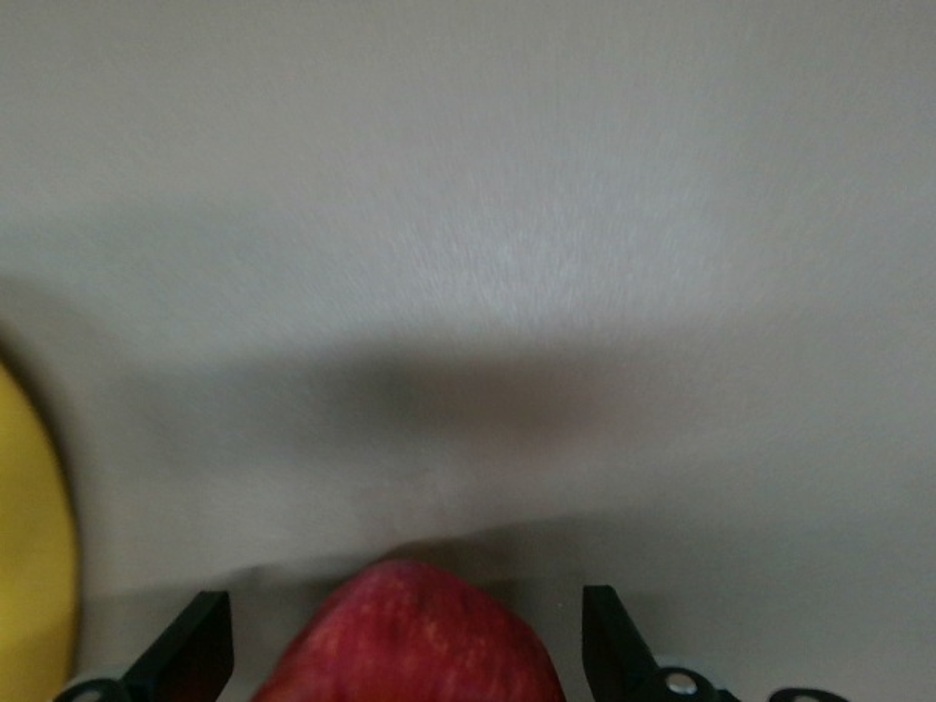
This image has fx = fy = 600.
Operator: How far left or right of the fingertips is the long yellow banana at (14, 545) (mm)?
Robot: Something like 93 millimeters to the left.
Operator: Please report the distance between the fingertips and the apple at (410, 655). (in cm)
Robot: Estimated at 4.3 centimeters.
